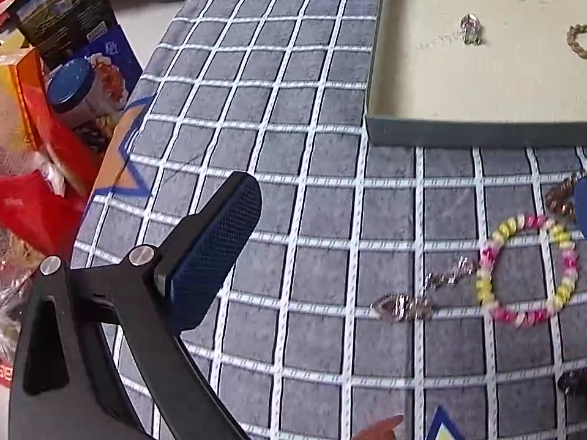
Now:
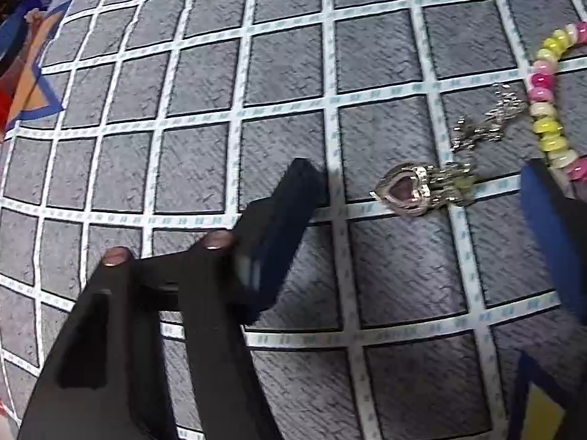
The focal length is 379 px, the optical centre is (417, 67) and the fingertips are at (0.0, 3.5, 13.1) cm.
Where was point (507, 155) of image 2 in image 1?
[456, 296]
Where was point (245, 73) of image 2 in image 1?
[299, 212]
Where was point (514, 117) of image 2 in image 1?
[465, 274]
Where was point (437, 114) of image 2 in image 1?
[419, 265]
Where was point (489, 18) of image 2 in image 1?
[468, 201]
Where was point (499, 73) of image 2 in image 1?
[465, 242]
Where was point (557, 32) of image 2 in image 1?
[510, 219]
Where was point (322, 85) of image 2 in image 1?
[350, 232]
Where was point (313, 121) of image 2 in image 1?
[342, 255]
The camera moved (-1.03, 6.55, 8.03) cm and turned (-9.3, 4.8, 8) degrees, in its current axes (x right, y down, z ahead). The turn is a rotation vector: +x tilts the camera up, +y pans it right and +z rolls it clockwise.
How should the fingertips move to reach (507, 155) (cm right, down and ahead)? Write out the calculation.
Match in image 1: (456, 296)
Lens distortion: too large to triangulate
Depth ~ 12.8 cm
Right of the camera ~ 3.2 cm
Down from the camera ~ 3.1 cm
Offset = (right, down, depth) - fingertips = (3.2, 3.1, 12.8) - (0.0, 3.5, 13.1) = (3.2, -0.4, -0.3) cm
Would closing now pinch that exact spot? maybe
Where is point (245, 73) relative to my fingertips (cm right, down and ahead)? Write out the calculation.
Match in image 1: (299, 212)
Lens distortion: too large to triangulate
Depth ~ 14.9 cm
Right of the camera ~ -7.3 cm
Down from the camera ~ 0.3 cm
Offset = (right, down, depth) - fingertips = (-7.3, 0.3, 14.9) - (0.0, 3.5, 13.1) = (-7.3, -3.2, 1.8) cm
Would closing now pinch that exact spot? no
